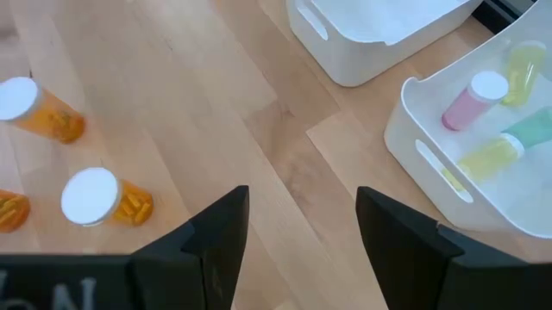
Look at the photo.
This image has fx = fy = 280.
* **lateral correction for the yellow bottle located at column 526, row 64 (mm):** right 238
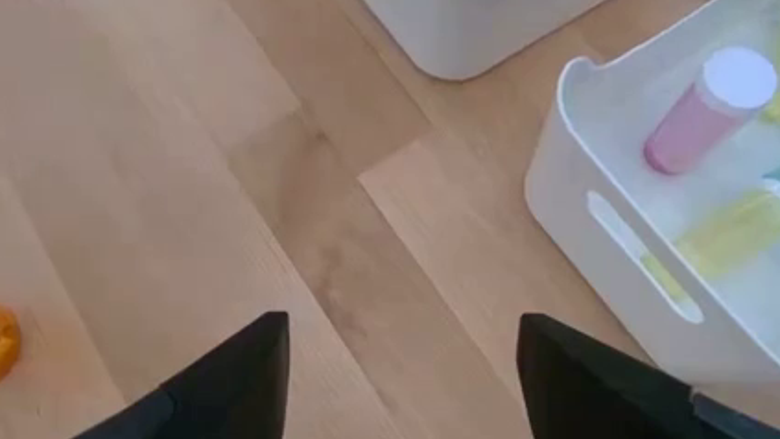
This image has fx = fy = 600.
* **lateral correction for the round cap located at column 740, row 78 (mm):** right 143
